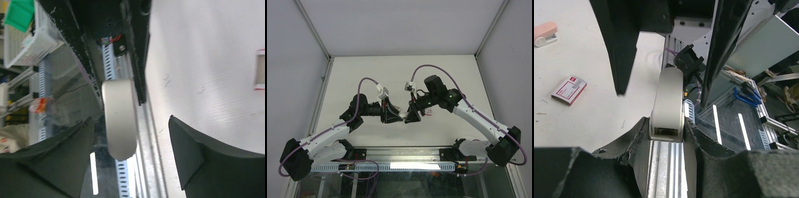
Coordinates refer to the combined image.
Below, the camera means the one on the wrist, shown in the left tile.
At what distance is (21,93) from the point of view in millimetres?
775

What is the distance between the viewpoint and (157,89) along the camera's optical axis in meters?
0.385

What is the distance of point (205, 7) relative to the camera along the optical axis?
1.135 feet

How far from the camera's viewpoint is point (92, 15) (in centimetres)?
12.4

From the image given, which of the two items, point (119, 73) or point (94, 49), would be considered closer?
point (94, 49)

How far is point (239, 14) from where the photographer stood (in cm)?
30.9

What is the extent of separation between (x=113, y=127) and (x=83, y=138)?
0.023 metres

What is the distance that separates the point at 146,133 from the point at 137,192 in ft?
0.461

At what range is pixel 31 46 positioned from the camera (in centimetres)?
58.6

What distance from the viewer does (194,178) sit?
0.296 ft

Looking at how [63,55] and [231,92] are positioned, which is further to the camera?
[63,55]

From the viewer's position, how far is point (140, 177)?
38.3 centimetres

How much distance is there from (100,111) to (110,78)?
10.3 centimetres

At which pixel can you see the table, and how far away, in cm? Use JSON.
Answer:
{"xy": [207, 61], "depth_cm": 33.1}

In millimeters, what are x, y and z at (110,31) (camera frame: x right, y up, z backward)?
(-21, 62, -144)

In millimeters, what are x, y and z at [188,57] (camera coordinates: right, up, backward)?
(121, 94, -353)

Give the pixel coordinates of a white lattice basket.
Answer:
[29,41]

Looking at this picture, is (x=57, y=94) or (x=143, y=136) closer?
(x=143, y=136)

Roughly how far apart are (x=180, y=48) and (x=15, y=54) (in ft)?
2.316
